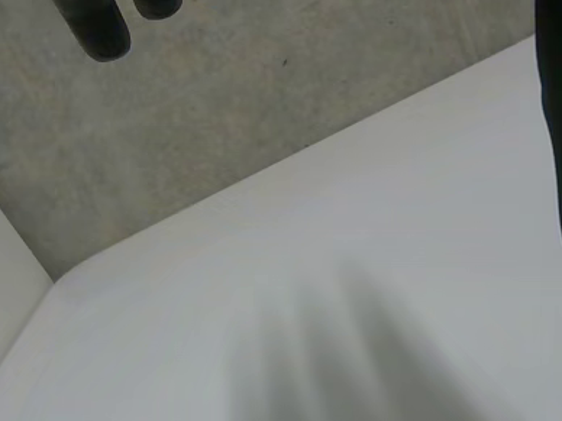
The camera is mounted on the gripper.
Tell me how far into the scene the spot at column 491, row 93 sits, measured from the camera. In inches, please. 22.4 inches.
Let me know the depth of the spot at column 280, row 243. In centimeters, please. 50.0 centimeters.
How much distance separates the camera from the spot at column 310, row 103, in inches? 26.2 inches.
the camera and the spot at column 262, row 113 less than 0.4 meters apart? No.
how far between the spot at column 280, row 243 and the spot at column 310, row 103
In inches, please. 9.0 inches.
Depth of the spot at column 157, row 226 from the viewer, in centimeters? 67.3 centimeters.
